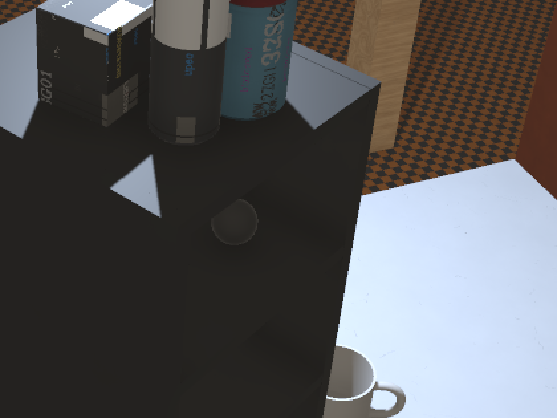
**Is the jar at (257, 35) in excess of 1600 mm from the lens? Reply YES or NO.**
NO

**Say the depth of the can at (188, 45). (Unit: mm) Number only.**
841

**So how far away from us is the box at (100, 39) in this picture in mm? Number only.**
863

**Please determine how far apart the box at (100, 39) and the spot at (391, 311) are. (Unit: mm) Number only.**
752

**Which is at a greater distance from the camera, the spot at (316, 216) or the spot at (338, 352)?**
spot at (338, 352)

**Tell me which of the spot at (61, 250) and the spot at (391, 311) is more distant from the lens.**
spot at (391, 311)

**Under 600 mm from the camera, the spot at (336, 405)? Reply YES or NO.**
NO

